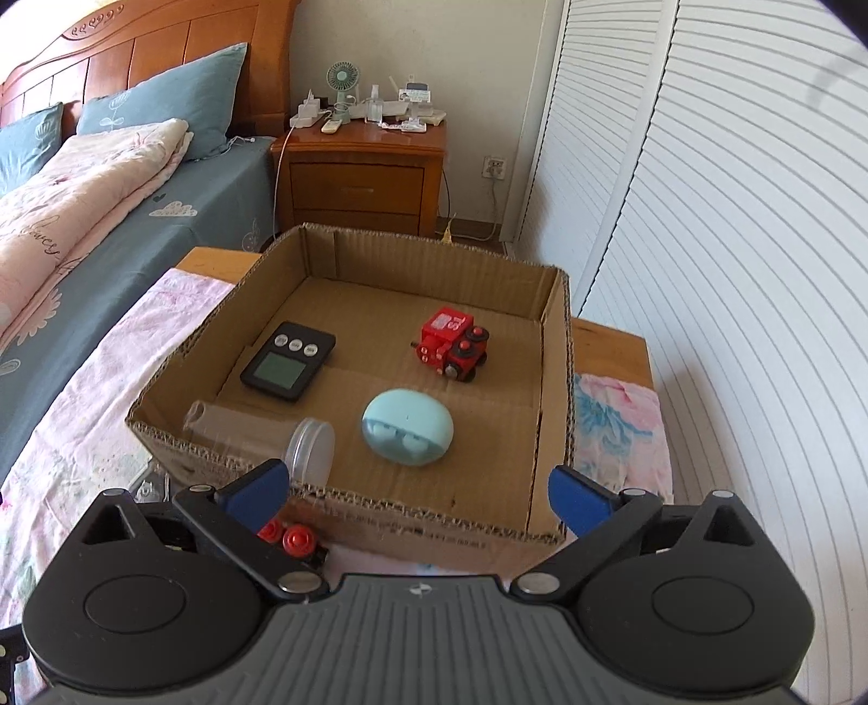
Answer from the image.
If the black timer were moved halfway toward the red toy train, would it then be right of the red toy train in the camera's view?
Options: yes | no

no

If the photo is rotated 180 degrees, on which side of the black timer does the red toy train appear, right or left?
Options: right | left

left

